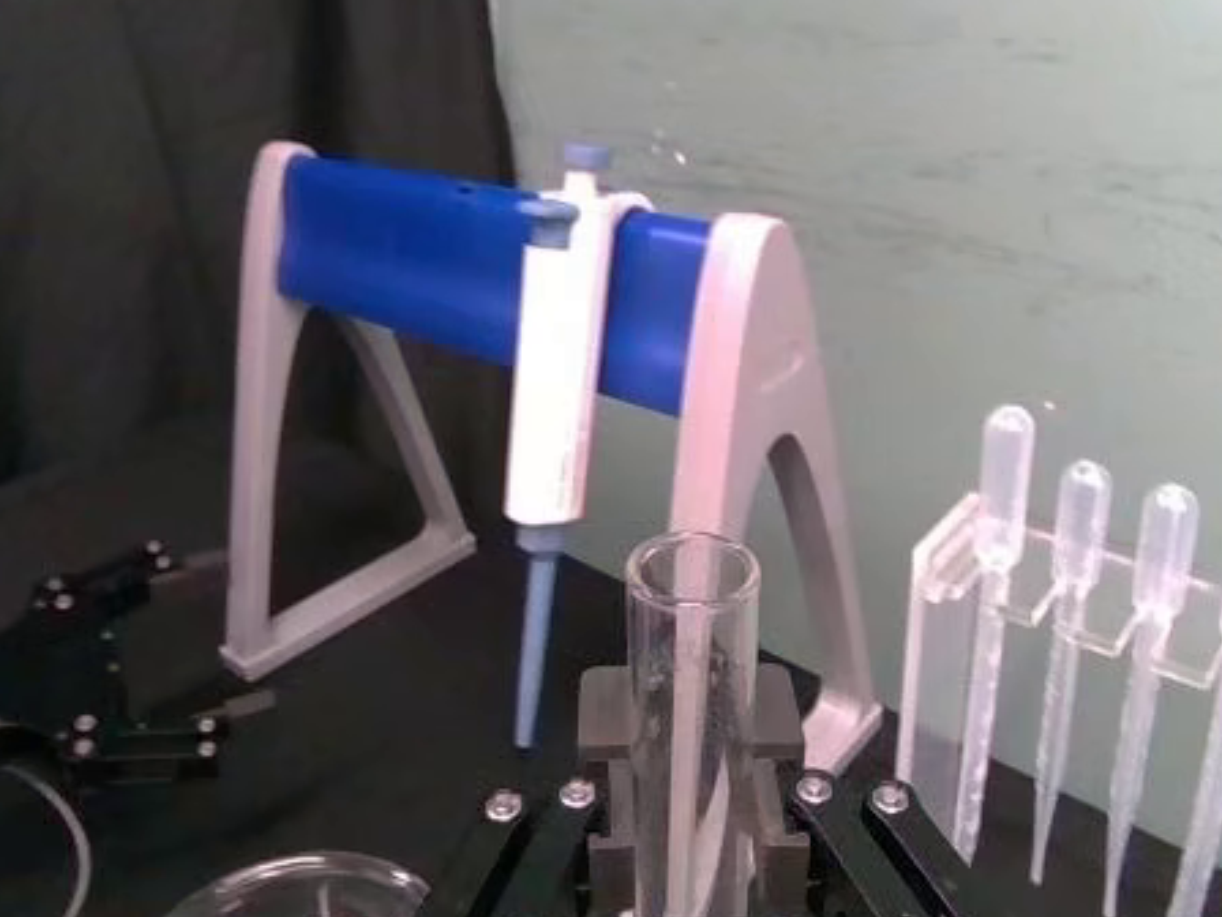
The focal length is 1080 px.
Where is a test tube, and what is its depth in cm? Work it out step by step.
Location: (691, 582)
Edges: (636, 725), (748, 725)
Span in the image = 748 - 636 = 112 px
Physical span ≈ 1.4 cm
Depth = focal length · physical span / span in the image = 1080 · 1.4 / 112 = 13.5 cm
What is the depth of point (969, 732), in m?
0.357
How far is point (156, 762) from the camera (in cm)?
40.0
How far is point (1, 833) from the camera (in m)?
0.485
